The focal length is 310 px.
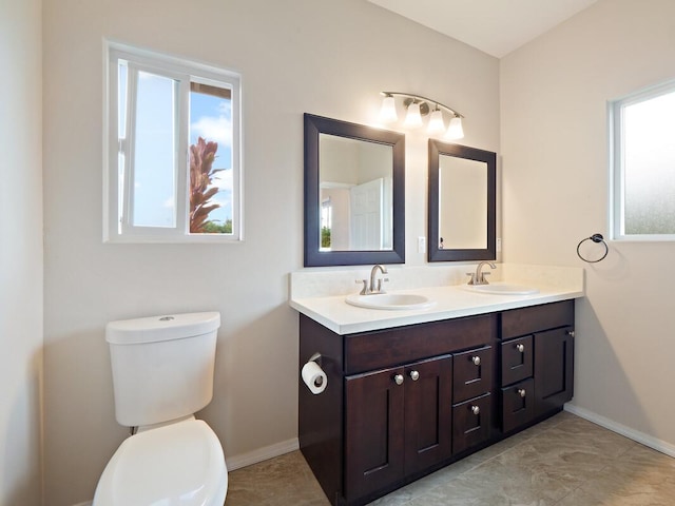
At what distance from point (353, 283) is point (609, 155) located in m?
1.73

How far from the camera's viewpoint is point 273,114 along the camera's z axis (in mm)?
1631

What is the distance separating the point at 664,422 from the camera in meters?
1.68

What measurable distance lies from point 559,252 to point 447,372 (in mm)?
1330

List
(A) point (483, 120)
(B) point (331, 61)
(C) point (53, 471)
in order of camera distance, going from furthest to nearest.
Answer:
(A) point (483, 120) > (B) point (331, 61) > (C) point (53, 471)

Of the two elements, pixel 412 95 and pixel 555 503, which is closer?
pixel 555 503

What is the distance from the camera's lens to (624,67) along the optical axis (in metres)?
1.81

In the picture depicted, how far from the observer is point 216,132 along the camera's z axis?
63.6 inches

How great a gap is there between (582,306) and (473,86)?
171 cm

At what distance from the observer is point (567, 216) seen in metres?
2.08

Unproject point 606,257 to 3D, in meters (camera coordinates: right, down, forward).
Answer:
(1.63, 0.03, 1.89)

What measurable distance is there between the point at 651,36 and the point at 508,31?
78 cm

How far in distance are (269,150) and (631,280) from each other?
2159 mm

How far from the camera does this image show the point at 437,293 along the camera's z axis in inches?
75.8

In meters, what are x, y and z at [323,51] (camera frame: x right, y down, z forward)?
(-0.08, -1.13, 1.76)

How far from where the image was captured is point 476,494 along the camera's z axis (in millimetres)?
1385

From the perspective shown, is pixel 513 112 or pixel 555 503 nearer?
pixel 555 503

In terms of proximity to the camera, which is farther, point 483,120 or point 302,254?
point 483,120

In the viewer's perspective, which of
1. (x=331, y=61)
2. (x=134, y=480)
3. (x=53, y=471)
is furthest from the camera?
(x=331, y=61)

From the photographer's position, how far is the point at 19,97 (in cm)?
103

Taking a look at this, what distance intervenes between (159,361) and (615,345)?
8.03ft

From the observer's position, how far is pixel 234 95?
1.62m

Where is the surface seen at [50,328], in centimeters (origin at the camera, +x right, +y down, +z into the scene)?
(-113, 30, 123)
